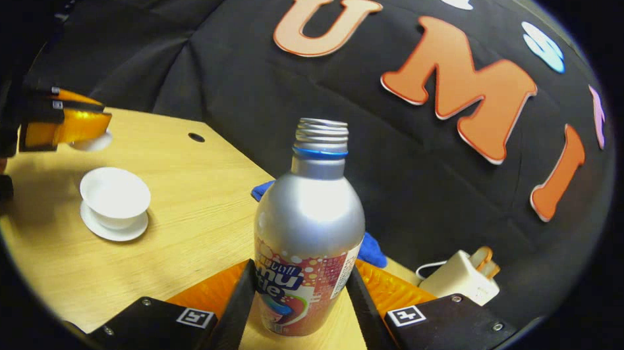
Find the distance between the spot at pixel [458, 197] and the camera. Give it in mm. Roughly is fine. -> 384 millimeters
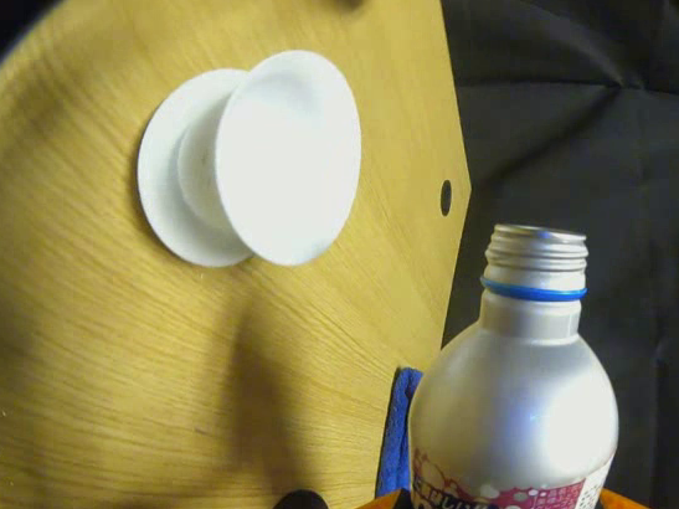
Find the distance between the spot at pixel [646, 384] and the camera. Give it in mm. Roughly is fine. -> 325 millimeters
